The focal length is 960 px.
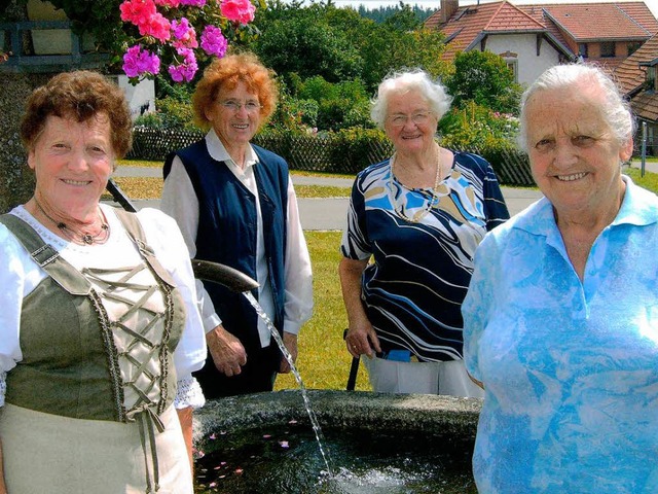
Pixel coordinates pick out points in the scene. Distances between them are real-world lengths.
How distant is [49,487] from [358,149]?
66.8 feet

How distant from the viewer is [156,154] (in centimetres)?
2458

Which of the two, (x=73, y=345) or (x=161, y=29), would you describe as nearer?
(x=73, y=345)

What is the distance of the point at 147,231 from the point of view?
2.47 meters

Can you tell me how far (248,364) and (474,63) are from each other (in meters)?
28.6

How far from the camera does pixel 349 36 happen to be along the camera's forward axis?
38.1 m

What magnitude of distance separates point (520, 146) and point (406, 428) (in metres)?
1.71

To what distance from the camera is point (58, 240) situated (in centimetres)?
228

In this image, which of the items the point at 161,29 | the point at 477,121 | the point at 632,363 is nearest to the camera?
the point at 632,363

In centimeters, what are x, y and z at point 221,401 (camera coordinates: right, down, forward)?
(-45, 65, 400)

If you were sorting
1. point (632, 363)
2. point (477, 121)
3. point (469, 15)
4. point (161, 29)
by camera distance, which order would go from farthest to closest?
point (469, 15)
point (477, 121)
point (161, 29)
point (632, 363)

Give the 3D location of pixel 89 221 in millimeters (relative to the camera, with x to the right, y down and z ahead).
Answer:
(-592, -62, 2371)

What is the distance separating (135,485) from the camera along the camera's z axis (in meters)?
2.30

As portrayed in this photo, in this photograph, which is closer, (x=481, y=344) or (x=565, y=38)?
(x=481, y=344)

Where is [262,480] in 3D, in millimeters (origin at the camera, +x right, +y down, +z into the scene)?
(-254, 892, 3668)

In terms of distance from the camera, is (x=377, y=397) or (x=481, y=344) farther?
(x=377, y=397)

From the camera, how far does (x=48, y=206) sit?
2.32 metres

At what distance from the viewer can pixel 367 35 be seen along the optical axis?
120 ft

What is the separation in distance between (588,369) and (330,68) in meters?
31.1

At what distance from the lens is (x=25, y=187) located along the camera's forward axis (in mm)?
4500

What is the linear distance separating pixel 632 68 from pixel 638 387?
41.8 meters

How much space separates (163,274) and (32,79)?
2.57 metres

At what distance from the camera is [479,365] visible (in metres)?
2.42
